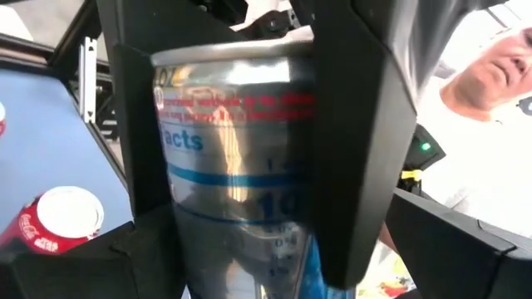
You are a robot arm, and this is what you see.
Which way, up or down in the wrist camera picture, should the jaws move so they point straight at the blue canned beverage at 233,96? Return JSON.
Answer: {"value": "up"}
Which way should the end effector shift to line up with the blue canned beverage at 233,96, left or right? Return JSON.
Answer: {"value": "left"}
